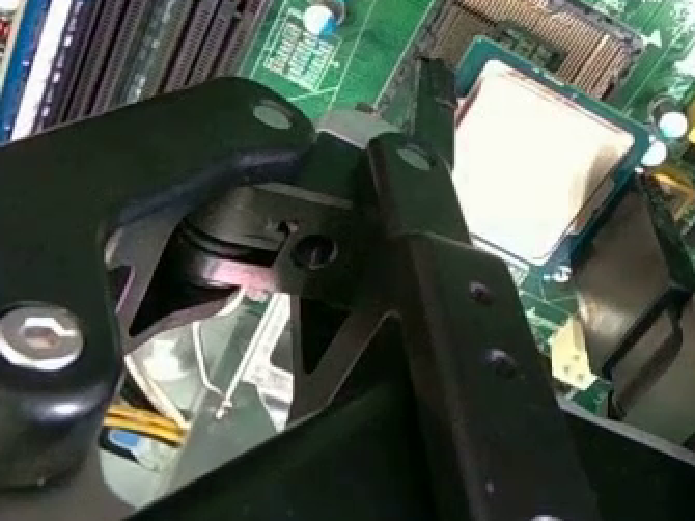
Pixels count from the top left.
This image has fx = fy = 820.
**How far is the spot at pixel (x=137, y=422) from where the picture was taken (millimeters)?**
218mm

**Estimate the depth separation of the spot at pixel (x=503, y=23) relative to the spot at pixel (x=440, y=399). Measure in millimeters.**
87mm

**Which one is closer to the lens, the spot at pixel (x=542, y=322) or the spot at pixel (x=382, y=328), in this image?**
the spot at pixel (x=382, y=328)

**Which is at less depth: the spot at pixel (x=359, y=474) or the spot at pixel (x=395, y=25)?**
the spot at pixel (x=359, y=474)

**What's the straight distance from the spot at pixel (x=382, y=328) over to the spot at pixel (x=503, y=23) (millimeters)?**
94mm

